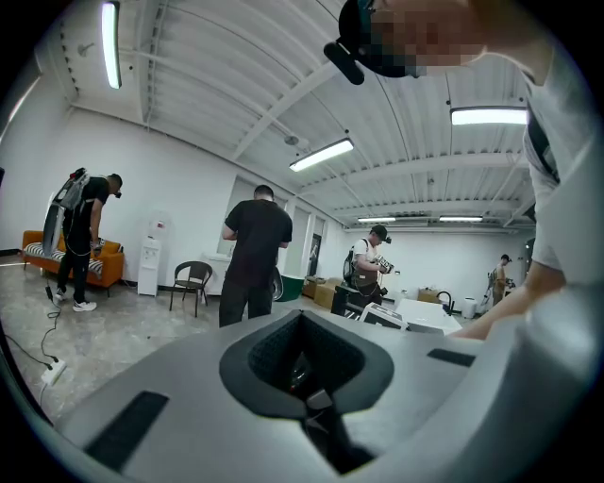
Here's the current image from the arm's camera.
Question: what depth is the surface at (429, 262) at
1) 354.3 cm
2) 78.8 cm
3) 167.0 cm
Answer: 1) 354.3 cm

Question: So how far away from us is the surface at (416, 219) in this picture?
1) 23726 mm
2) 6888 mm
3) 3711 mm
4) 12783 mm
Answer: 3) 3711 mm

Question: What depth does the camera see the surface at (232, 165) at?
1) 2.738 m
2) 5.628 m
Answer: 1) 2.738 m

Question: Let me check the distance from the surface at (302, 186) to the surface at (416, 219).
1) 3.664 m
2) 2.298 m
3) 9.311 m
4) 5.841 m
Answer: 1) 3.664 m

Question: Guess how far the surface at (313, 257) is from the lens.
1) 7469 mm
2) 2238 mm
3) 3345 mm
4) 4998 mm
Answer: 4) 4998 mm

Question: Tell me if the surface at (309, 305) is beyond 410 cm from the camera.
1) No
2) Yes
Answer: 1) No

